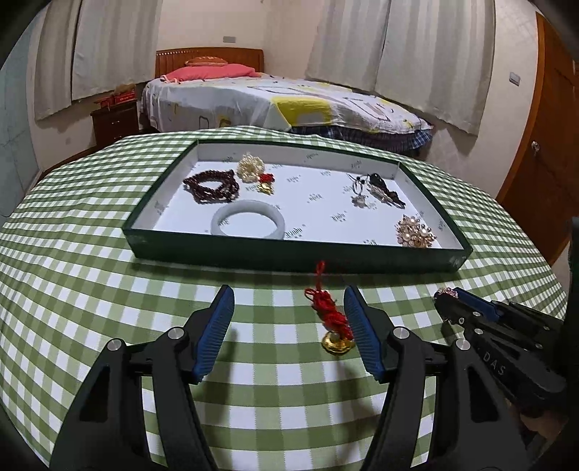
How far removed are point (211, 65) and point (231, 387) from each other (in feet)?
7.82

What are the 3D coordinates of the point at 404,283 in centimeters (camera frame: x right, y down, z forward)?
(10.5, 4.5, 18.2)

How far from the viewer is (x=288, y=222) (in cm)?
22.5

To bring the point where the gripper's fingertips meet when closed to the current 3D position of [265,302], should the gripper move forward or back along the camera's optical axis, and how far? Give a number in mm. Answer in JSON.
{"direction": "forward", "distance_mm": 24}

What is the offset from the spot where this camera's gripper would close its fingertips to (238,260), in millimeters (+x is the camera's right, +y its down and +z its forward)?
(-39, -15, 35)

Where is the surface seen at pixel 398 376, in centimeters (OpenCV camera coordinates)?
(3.4, 4.5, 5.4)

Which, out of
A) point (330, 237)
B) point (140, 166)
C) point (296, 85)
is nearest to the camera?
point (330, 237)

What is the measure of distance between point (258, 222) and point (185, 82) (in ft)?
6.07

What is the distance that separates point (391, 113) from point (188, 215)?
1.32m

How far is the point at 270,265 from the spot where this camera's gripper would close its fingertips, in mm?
45

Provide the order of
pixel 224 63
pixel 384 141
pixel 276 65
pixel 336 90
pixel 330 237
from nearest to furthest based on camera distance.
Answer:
1. pixel 330 237
2. pixel 384 141
3. pixel 336 90
4. pixel 224 63
5. pixel 276 65

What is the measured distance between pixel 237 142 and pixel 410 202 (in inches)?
10.74

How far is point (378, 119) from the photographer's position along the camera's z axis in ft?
2.87

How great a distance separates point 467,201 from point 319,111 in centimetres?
47.8

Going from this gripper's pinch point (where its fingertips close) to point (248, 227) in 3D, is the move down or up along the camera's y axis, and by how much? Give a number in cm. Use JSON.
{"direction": "up", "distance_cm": 4.1}

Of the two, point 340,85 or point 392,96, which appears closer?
point 392,96

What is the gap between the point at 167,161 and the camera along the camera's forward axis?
31.2 cm

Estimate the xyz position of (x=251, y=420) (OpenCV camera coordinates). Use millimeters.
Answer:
(-22, 104, 91)

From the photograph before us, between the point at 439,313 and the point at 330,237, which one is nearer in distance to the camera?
the point at 439,313

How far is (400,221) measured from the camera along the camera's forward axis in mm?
238

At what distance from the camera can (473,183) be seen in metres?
1.23

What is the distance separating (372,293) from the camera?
171 mm

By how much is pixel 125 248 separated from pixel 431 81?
5.983ft

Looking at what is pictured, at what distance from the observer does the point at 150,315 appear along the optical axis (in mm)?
129

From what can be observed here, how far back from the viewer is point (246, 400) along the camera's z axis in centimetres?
10.0

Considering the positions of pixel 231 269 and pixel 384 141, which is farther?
pixel 384 141

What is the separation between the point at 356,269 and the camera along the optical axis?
0.18 meters
